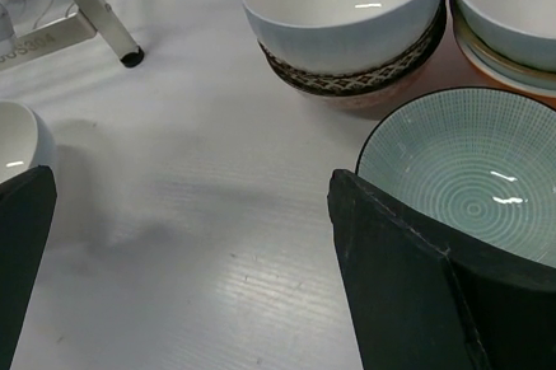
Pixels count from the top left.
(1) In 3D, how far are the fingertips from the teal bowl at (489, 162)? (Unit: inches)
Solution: 8.2
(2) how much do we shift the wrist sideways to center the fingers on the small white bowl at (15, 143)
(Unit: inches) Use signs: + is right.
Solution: -6.5
